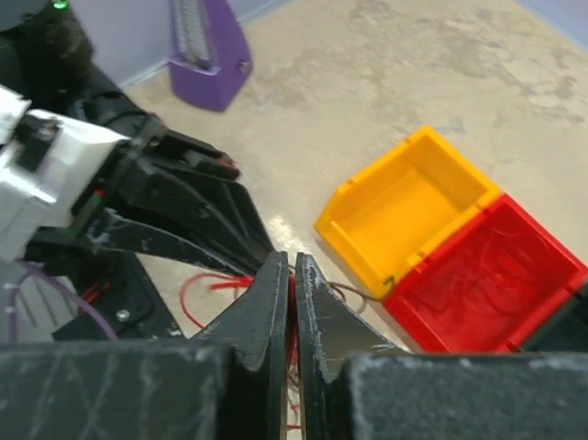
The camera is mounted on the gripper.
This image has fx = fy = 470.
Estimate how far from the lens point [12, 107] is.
19 cm
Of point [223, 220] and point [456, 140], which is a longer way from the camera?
point [456, 140]
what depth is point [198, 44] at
61 cm
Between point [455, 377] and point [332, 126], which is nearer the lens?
point [455, 377]
